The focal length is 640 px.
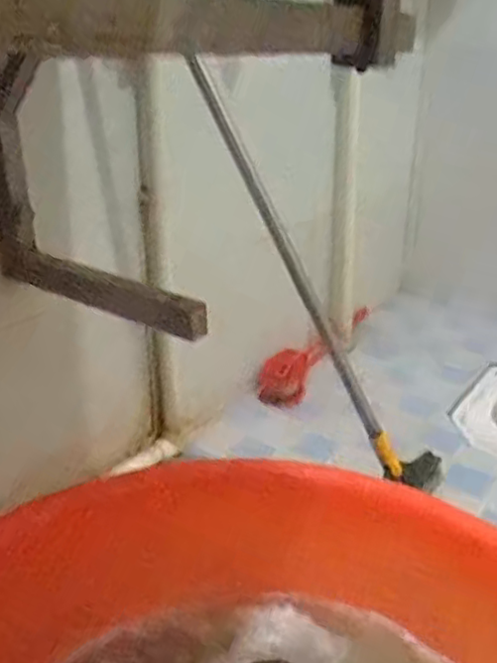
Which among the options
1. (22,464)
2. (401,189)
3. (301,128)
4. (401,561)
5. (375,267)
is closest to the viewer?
(401,561)

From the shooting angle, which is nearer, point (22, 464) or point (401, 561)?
point (401, 561)

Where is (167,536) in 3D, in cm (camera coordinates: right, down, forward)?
(-8.7, 22.1, 70.7)

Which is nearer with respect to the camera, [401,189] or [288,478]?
[288,478]

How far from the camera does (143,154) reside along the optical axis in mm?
832

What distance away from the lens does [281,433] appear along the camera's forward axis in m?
1.120

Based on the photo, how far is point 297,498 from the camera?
689 mm

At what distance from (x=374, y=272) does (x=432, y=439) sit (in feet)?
1.842

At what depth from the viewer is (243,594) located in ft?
2.292

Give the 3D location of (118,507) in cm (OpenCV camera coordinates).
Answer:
(-13.9, 18.9, 70.3)

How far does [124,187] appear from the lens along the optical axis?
847mm

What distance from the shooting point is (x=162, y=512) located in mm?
706

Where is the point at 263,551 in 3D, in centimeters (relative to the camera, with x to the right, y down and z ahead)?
(1.6, 23.5, 70.0)

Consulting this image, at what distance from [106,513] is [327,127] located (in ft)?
2.518

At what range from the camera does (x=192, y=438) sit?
1.126 meters

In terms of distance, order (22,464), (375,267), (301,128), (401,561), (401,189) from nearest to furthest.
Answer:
(401,561), (22,464), (301,128), (401,189), (375,267)

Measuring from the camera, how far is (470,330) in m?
1.565

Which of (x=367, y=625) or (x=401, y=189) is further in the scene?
(x=401, y=189)

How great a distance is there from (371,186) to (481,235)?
0.931 feet

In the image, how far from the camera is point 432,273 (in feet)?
4.919

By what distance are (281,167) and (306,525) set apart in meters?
0.796

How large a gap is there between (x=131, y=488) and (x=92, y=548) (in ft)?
0.241

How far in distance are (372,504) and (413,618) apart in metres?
0.116
